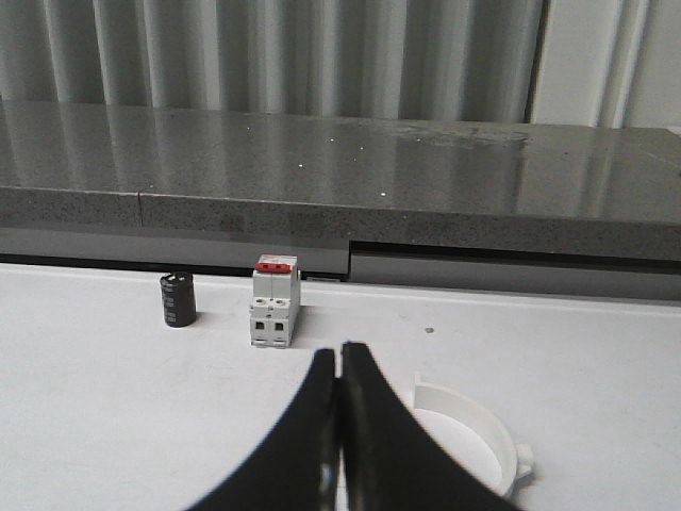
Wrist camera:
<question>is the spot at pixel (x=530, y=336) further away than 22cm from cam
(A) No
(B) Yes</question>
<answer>B</answer>
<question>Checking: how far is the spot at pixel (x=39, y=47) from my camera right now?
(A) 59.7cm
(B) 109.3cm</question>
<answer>B</answer>
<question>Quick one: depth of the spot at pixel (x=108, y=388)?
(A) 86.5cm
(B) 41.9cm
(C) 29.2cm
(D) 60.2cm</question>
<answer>B</answer>
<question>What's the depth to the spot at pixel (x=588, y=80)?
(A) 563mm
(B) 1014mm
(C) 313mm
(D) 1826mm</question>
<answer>B</answer>
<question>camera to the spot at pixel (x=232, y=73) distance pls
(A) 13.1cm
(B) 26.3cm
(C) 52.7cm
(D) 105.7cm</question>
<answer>D</answer>
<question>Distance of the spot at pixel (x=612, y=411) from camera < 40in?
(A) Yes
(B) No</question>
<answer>A</answer>
